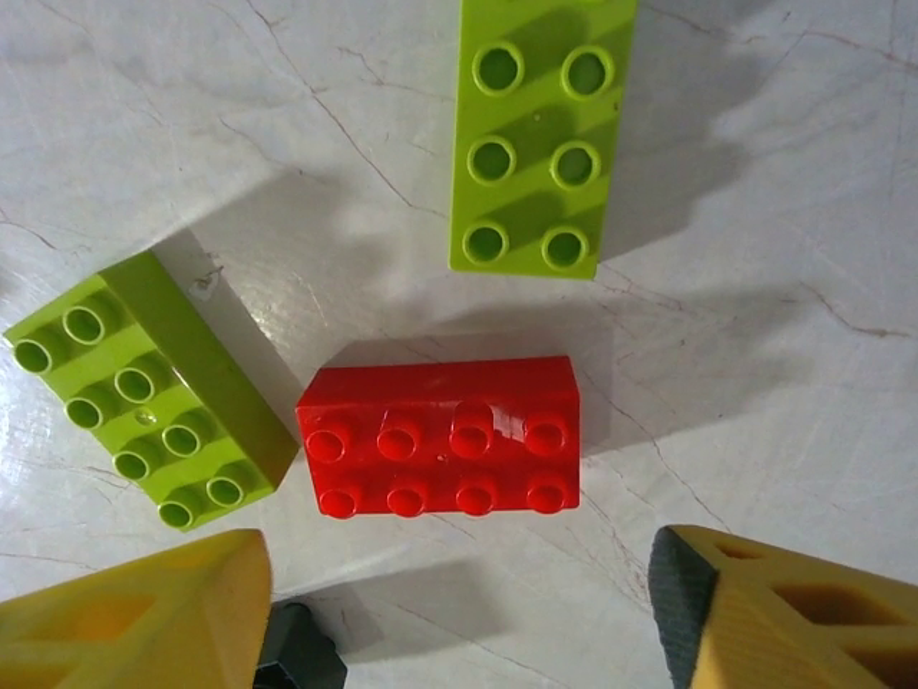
the red brick at [441, 435]_width (meters): 0.035
the red brick at [441, 435] measured length (meters): 0.061
sensor-to-red brick at [441, 435] distance (meters): 0.125
